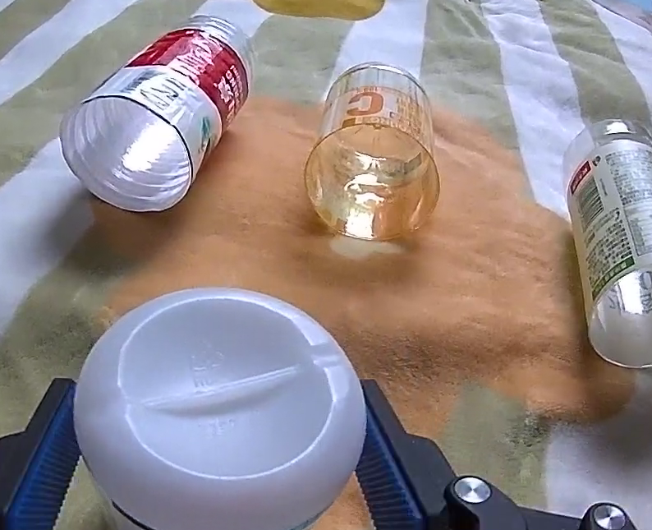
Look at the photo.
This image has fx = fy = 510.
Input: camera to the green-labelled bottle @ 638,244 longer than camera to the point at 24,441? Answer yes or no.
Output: Yes.
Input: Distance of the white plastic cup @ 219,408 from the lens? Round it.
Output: 4 in.
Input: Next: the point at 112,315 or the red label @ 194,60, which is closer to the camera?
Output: The point at 112,315.
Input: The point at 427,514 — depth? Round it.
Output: 3 in.
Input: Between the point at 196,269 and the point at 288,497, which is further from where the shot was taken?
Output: The point at 196,269.
